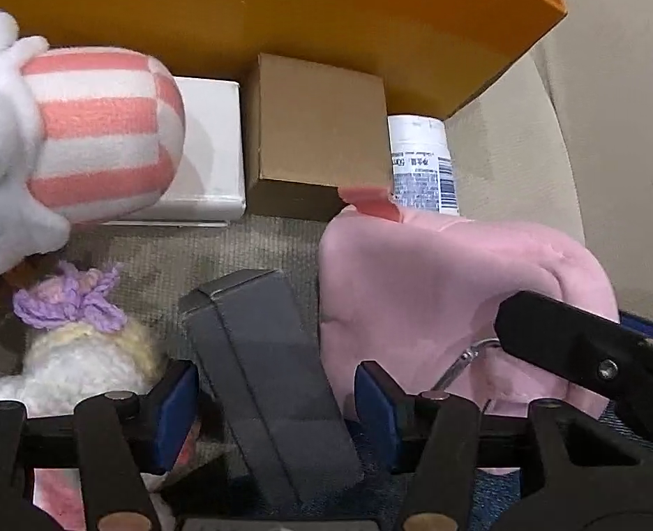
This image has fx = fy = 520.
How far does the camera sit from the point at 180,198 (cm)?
Somewhere near 18.6 cm.
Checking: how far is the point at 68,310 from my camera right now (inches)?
Somewhere near 6.0 in.
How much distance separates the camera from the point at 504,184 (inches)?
13.4 in or so.
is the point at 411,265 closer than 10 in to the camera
Yes
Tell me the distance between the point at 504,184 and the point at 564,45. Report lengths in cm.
21.3 cm
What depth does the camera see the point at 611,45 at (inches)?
Roughly 15.6 in.
